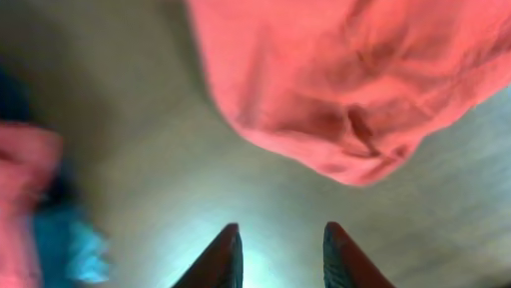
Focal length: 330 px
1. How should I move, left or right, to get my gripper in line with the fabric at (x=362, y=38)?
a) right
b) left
a)
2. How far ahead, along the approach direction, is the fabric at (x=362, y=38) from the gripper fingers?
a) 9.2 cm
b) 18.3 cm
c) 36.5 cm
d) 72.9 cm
b)
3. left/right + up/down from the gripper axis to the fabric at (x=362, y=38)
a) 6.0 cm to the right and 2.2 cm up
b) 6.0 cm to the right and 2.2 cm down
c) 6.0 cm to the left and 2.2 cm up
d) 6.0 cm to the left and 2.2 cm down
a)
